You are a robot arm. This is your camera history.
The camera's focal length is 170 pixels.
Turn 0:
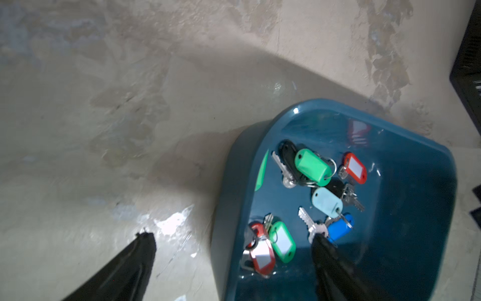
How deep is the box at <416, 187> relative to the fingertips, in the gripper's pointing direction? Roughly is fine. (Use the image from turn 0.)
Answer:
roughly 9cm
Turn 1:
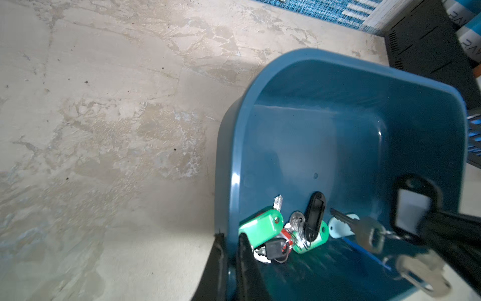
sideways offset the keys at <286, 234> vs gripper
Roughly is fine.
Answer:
right by 5cm
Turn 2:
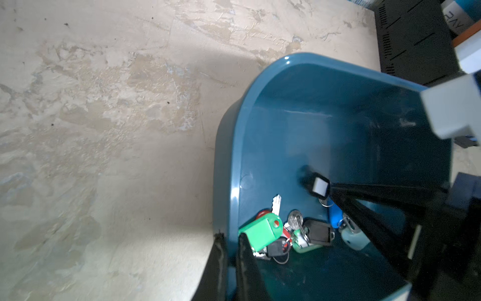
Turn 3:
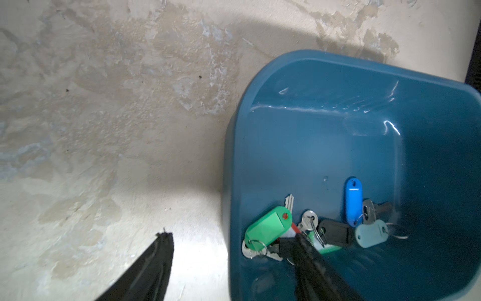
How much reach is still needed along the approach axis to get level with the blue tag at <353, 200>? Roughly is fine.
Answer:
roughly 7cm
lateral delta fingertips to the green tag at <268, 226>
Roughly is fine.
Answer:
right by 3cm
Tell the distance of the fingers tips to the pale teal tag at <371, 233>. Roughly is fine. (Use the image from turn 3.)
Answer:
roughly 18cm
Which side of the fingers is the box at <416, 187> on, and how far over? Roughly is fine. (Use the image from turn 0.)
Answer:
right by 21cm
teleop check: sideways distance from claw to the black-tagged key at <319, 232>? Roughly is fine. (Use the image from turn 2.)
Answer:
right by 9cm
